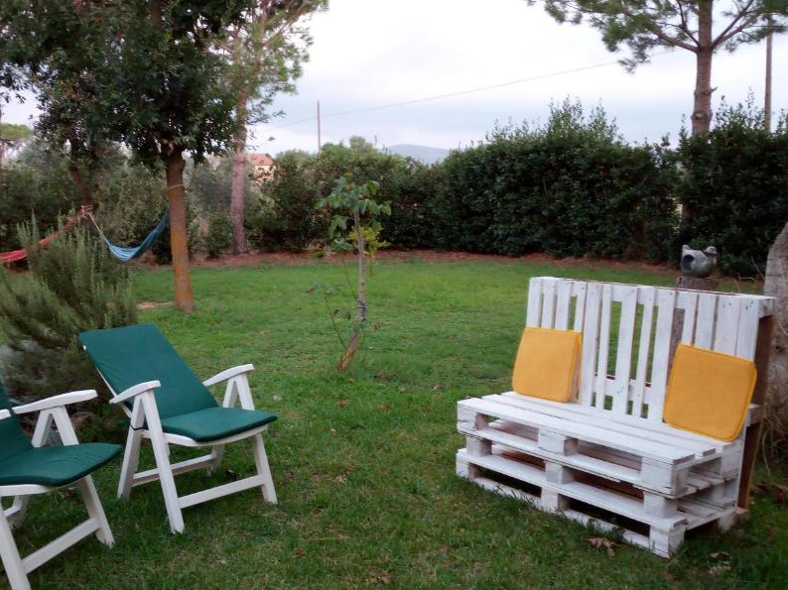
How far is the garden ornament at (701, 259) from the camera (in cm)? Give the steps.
Endpoints: (680, 261), (717, 261)
True span ≈ 19.3 cm
Span in the image = 717 - 680 = 37 px
Focal length ≈ 700 px
Distance = focal length × true span / span in the image = 700 × 19.3 / 37 = 365.1 cm
